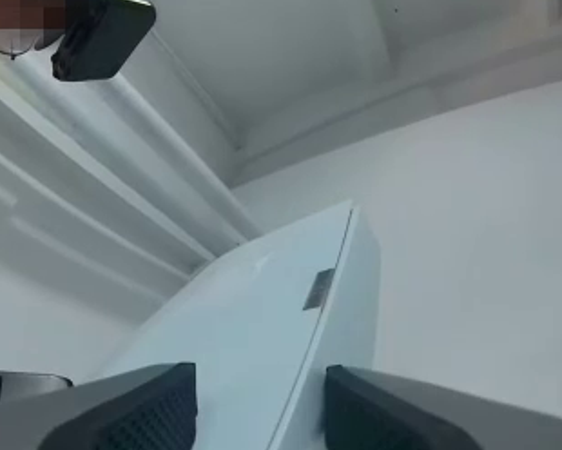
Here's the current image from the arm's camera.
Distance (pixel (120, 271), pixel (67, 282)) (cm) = 25.0
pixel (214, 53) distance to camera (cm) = 167.9
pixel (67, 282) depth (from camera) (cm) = 84.4
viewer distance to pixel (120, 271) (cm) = 107.4
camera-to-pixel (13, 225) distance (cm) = 71.0
